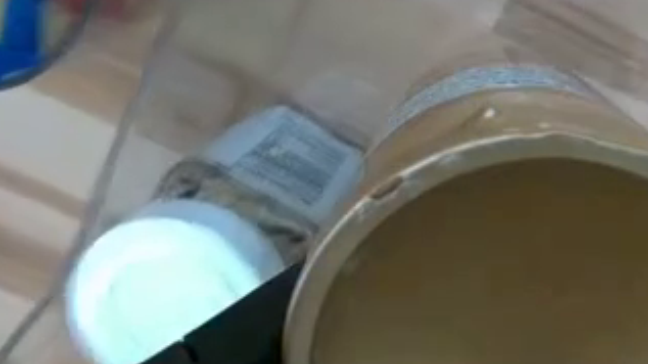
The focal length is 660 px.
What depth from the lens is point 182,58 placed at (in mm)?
252

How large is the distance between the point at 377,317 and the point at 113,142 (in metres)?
0.208

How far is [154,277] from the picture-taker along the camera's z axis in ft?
0.482

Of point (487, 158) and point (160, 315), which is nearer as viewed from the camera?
point (487, 158)

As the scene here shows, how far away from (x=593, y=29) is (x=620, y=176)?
0.545ft

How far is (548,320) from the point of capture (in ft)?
0.252

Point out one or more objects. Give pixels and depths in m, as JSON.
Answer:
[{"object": "white-capped bottle", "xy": [150, 287], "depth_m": 0.147}]

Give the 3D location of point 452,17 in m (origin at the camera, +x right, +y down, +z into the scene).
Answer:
(0.045, -0.057, 0.225)

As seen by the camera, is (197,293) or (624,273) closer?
(624,273)

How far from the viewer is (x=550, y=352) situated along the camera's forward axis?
0.256ft

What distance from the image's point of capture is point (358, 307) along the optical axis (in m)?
0.080

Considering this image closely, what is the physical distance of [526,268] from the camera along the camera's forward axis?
76 mm

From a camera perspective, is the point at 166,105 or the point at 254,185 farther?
the point at 166,105

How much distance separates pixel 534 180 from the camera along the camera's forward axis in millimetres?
72

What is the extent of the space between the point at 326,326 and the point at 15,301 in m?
0.257

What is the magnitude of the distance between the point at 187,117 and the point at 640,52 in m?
0.166

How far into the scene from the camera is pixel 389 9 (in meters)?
0.229

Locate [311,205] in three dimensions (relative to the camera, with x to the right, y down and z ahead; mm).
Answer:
(-2, 6, 183)
